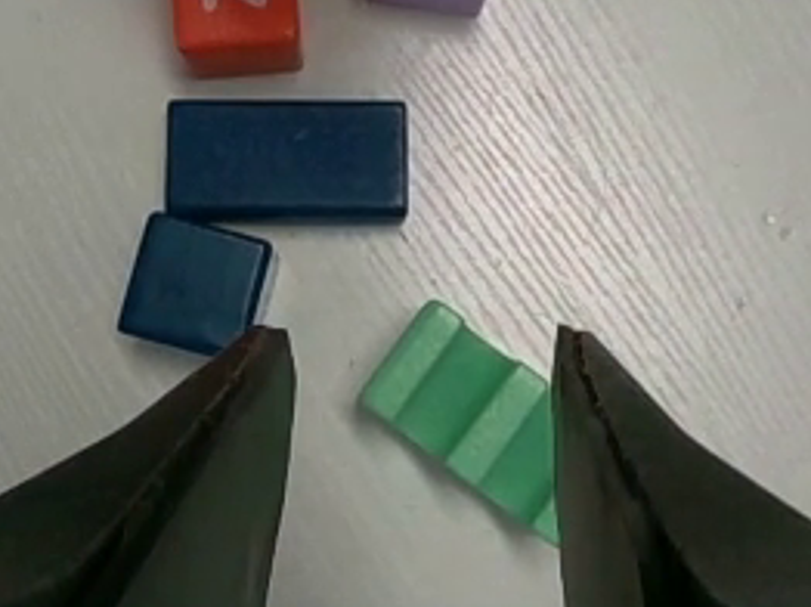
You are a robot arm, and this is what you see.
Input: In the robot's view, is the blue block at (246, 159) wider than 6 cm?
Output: no
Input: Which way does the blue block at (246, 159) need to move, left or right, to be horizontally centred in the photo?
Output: right
